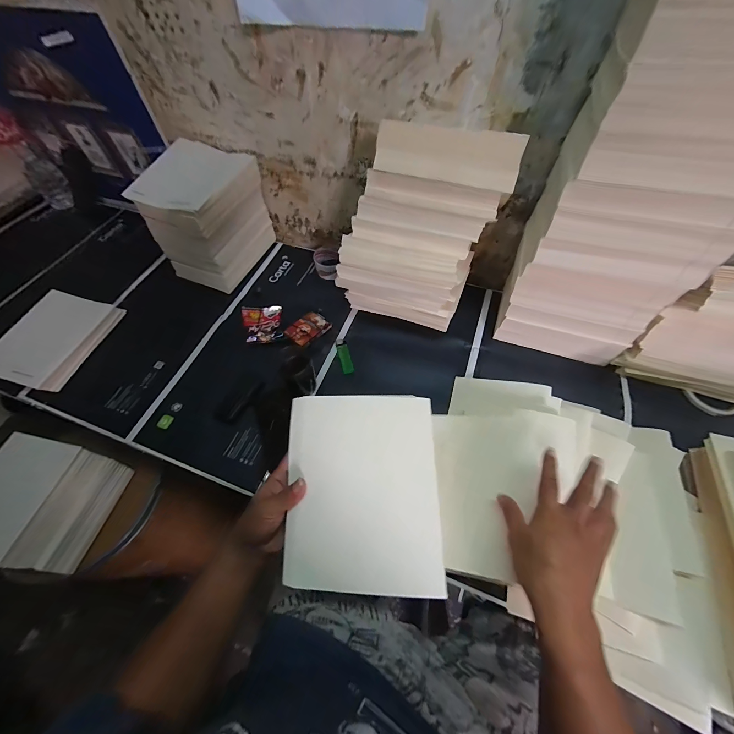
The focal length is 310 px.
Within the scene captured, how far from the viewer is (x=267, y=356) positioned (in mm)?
647

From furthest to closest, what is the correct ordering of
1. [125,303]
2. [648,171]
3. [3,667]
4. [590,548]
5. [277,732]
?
[3,667] → [125,303] → [648,171] → [590,548] → [277,732]

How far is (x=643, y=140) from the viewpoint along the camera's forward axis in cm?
34.2

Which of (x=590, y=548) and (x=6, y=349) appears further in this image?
(x=6, y=349)

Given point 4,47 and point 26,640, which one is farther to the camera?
point 26,640

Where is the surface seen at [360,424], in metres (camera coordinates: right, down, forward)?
(-0.009, 0.075, 0.400)

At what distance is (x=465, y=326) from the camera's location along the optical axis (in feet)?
2.263

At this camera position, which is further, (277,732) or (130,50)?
(130,50)

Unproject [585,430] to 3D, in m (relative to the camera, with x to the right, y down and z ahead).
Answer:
(0.350, 0.102, 0.493)

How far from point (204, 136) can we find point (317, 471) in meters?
0.777

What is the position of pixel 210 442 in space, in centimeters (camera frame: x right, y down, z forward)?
(-28.9, 14.0, 56.9)

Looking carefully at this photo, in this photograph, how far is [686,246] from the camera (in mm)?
409

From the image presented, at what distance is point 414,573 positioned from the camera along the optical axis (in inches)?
12.95

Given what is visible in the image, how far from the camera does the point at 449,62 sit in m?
0.463

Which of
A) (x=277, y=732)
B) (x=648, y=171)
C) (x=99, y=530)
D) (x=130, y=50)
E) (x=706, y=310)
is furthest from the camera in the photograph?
(x=99, y=530)

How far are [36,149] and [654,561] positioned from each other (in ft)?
5.325

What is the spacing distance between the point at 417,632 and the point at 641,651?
276 mm

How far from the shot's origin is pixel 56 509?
2.052ft

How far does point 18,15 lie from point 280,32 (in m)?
0.545

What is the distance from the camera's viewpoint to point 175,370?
25.53 inches

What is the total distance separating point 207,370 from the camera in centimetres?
65.2

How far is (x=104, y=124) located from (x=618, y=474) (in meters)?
1.263

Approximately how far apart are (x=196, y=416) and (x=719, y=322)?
35.71 inches
